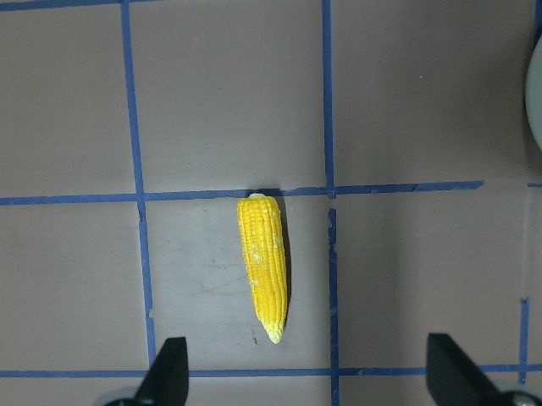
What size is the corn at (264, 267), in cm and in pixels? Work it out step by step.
Physical span ~ 18.6 cm
Opposite edges: (256, 193), (274, 343)
Span in the image = sqrt((274 - 256)**2 + (343 - 193)**2) = 151 px
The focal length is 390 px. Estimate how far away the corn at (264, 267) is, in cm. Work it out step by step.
Depth = focal length * physical span / span in the image = 390 * 18.6 / 151 = 48.0 cm
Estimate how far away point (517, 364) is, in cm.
50.6
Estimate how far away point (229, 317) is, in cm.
51.6
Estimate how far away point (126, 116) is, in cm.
48.7
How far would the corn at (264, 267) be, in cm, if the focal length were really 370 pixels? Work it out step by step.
Depth = focal length * physical span / span in the image = 370 * 18.6 / 151 = 45.6 cm
